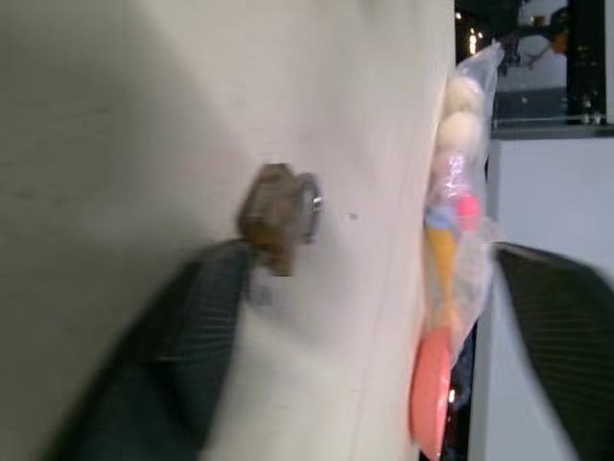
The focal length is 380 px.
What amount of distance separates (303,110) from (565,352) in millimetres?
102

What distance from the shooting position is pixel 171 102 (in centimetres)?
8.0

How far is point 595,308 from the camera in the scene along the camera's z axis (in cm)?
6.5

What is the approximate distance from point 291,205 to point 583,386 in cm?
7.3

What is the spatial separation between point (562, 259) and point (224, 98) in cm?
8.5

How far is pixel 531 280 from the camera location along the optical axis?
0.082 meters

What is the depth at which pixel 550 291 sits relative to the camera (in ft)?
0.248

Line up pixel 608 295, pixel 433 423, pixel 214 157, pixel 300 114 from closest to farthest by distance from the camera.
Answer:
1. pixel 608 295
2. pixel 214 157
3. pixel 300 114
4. pixel 433 423

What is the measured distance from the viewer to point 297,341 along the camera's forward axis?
0.133 metres

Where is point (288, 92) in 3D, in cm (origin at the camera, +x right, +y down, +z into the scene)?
(-0.5, -4.5, 12.3)

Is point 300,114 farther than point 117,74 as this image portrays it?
Yes

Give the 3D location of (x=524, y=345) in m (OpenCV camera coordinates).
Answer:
(0.052, 0.027, 0.087)

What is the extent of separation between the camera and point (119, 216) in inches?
2.75

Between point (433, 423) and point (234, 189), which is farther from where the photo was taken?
point (433, 423)

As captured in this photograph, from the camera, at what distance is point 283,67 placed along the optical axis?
0.392 ft

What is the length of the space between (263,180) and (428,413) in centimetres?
35.4

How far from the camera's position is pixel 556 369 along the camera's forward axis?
0.247 feet

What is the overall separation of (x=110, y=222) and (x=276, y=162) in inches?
2.37

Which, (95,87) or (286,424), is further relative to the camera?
(286,424)

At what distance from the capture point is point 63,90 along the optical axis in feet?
0.200

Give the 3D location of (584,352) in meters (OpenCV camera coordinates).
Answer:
(0.051, 0.022, 0.068)

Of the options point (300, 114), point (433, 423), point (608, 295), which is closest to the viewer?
point (608, 295)
